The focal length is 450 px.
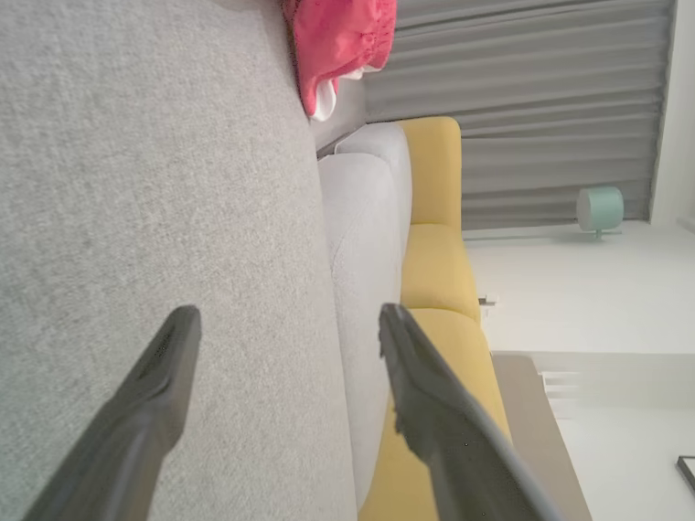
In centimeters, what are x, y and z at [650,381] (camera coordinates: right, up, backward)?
(128.4, -51.9, -202.2)

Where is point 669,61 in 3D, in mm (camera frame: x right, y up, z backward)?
(2178, 1350, -3310)

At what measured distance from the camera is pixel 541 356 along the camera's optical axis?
2049mm

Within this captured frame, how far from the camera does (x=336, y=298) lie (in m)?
0.673

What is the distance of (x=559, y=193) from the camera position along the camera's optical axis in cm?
375.8

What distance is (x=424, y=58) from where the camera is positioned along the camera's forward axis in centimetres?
353.5

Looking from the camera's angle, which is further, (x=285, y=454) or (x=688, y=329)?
(x=688, y=329)

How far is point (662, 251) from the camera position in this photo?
309.3 centimetres

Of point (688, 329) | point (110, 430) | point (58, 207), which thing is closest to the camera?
point (110, 430)

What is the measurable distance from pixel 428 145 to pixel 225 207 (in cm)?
279.4

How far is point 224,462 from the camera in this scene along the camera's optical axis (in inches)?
7.46

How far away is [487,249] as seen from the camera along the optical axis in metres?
3.404

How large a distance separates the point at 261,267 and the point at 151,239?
93mm

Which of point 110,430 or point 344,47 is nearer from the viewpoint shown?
point 110,430

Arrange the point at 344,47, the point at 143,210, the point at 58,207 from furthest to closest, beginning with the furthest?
the point at 344,47 → the point at 143,210 → the point at 58,207

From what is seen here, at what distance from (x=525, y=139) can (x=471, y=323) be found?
2388 mm

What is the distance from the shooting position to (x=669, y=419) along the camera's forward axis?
78.52 inches

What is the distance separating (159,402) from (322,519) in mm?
304

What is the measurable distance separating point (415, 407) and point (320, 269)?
0.954ft

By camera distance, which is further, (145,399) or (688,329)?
(688,329)

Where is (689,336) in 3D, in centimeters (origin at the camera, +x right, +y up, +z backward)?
(148.0, -33.6, -209.0)

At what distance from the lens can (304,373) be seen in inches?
11.82

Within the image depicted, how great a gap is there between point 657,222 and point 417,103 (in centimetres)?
202.3
